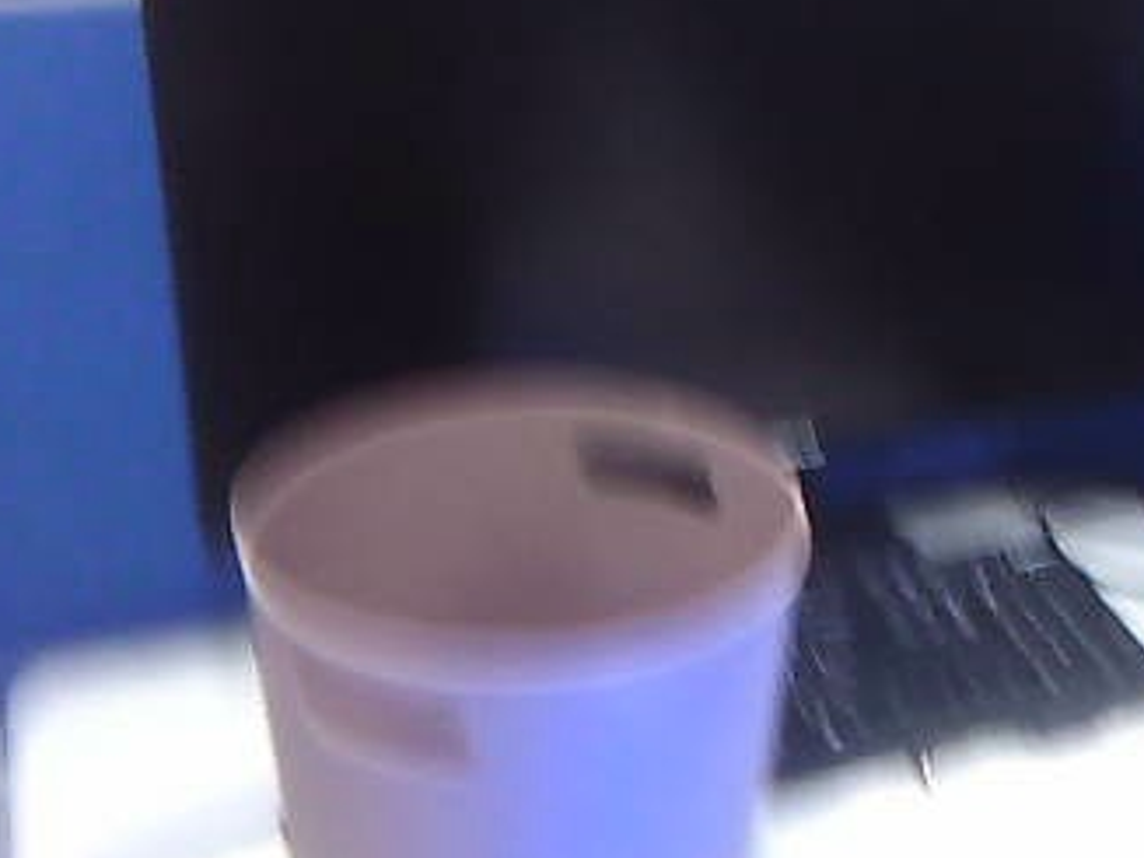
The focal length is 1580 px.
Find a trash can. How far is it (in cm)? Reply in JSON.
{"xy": [519, 695], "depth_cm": 48.6}
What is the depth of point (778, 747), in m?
0.82
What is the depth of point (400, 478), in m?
0.65
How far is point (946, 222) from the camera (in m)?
0.86
